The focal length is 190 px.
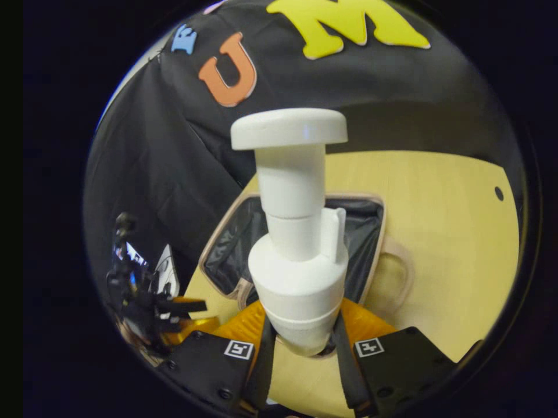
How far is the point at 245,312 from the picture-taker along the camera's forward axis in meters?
0.106

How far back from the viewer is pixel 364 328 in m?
0.078

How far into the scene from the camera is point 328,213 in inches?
2.70

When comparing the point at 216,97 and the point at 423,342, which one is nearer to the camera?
the point at 423,342

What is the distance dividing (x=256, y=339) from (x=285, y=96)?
0.647 m

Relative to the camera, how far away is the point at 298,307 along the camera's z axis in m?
0.070

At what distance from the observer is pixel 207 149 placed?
0.655 m

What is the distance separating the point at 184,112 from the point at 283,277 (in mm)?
701

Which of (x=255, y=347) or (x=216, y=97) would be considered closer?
(x=255, y=347)

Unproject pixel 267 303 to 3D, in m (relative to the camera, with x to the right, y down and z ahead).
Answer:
(-0.006, 0.049, 0.078)

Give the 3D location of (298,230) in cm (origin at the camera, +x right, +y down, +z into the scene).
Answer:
(0.7, 0.8, 6.6)

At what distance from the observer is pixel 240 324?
0.093 meters

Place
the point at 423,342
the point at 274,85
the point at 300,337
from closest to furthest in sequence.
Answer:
the point at 423,342, the point at 300,337, the point at 274,85

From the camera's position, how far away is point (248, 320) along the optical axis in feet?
0.317

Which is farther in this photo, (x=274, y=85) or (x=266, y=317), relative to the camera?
(x=274, y=85)

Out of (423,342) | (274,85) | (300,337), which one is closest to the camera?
(423,342)

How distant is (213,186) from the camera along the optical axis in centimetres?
79.4

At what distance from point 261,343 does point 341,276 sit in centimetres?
5.9

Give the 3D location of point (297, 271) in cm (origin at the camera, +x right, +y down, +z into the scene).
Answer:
(0.7, 2.7, 7.0)

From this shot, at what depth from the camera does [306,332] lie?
3.31 inches

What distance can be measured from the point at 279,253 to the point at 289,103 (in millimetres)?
608

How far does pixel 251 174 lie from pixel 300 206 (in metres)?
0.717

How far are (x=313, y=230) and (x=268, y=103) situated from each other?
1.981 ft
